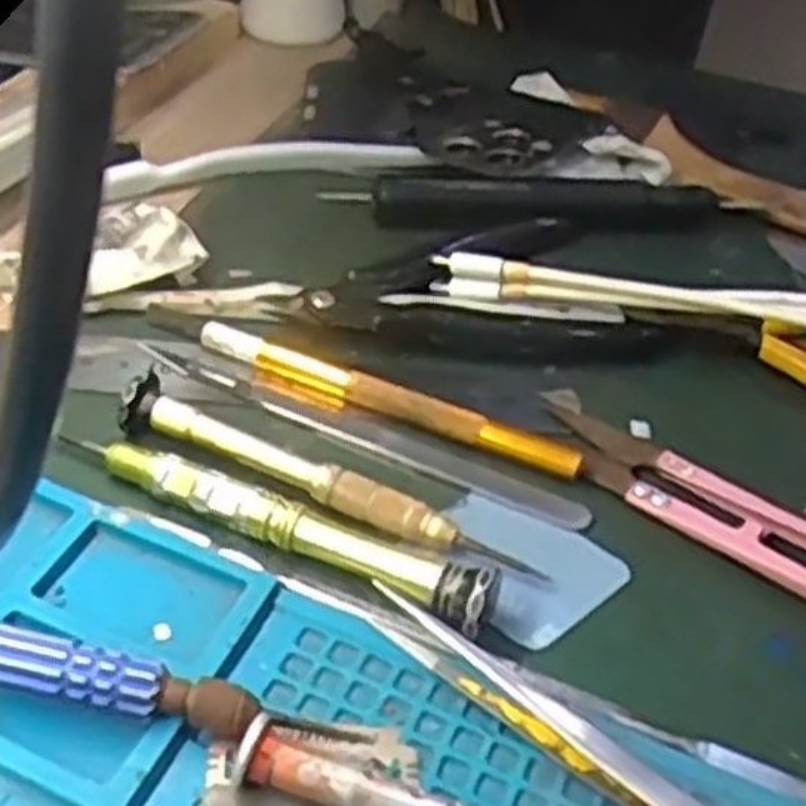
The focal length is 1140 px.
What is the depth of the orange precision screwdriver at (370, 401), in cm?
32.5
